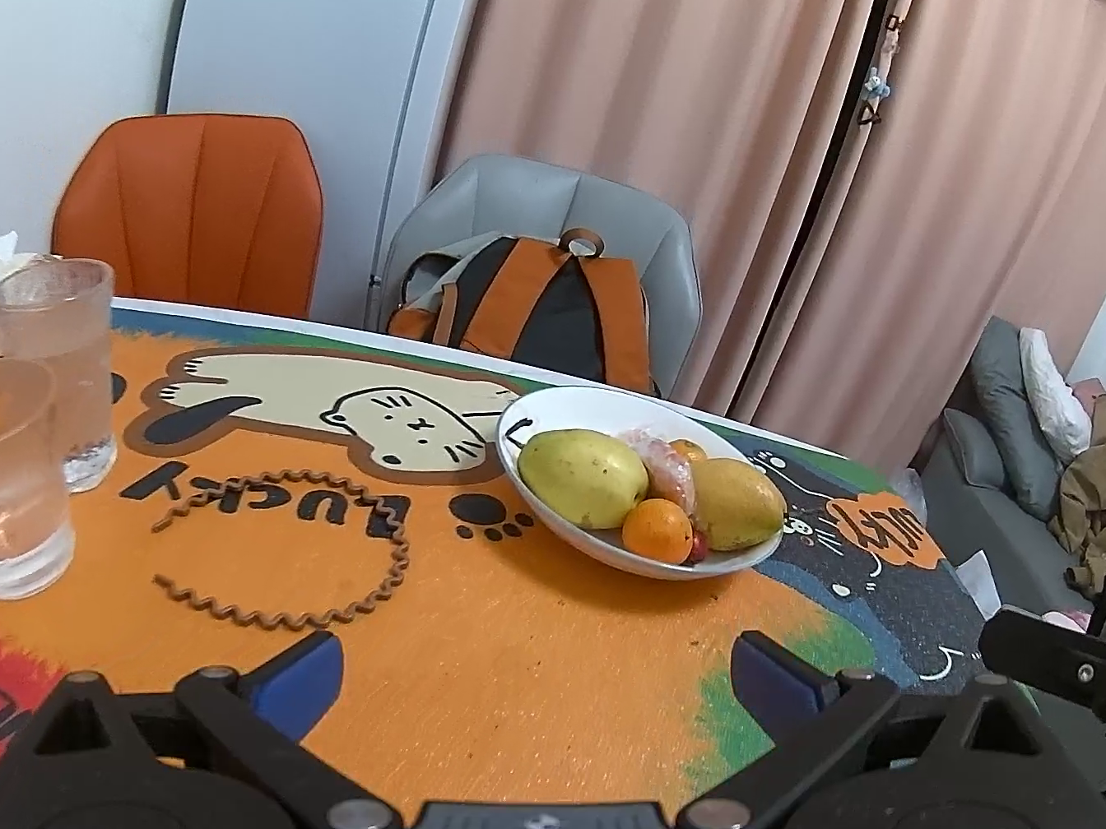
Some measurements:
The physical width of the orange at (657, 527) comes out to 1.6 inches.
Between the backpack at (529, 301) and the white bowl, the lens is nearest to the white bowl.
